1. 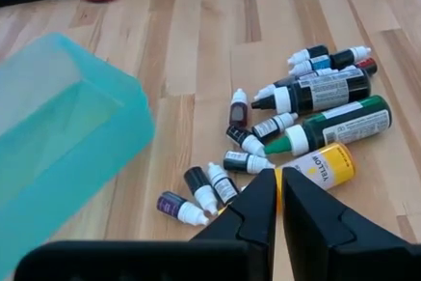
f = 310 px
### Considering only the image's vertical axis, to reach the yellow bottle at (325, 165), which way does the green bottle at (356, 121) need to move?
Down.

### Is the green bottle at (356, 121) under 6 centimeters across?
Yes.

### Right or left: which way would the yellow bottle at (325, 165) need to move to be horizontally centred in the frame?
Left.

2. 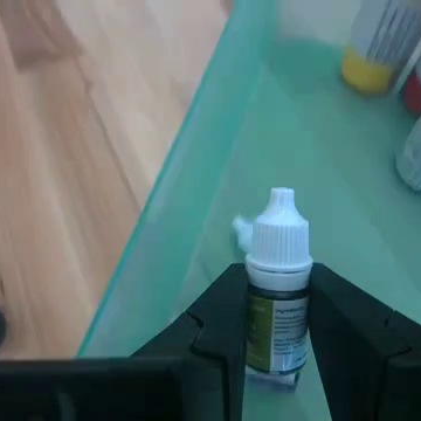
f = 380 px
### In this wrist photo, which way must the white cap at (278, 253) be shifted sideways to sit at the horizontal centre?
Left.

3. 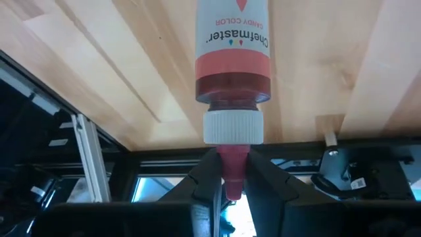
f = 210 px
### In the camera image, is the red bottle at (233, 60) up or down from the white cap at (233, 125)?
Up.

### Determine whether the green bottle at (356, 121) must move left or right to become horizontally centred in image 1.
Left.

